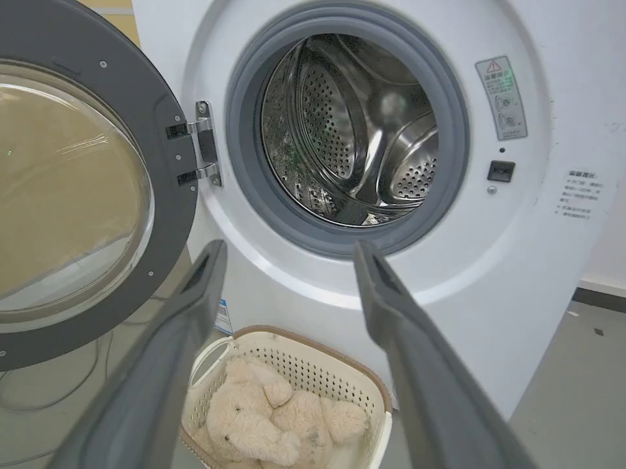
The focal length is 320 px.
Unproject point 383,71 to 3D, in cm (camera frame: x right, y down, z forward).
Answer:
(15.0, -35.0, 69.7)

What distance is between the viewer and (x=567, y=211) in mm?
330

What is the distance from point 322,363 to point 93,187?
45.6 cm

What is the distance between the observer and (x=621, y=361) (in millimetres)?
718

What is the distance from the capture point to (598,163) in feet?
0.99

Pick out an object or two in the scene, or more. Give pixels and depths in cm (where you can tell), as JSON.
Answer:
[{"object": "big white front-loading washing machine", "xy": [520, 260], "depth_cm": 37.5}, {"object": "pale grey rectangular label", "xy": [501, 98], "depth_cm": 32.7}, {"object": "grey rubber gasket ring", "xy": [246, 143]}, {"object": "red warning triangle", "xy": [493, 65], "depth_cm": 31.6}]

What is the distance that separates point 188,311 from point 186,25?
483mm

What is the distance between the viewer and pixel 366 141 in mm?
798

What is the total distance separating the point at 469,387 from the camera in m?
0.07

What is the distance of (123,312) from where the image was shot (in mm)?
476

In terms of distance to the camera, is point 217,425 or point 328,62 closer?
point 217,425

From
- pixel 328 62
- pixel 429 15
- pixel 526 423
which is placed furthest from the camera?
pixel 328 62

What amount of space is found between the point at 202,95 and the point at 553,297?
0.54 metres

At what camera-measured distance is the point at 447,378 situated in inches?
2.67

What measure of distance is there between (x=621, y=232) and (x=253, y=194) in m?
0.84

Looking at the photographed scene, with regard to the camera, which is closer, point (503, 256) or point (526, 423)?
point (503, 256)

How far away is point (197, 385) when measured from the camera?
512 millimetres

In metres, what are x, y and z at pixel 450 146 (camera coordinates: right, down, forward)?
(0.150, -0.097, 0.363)
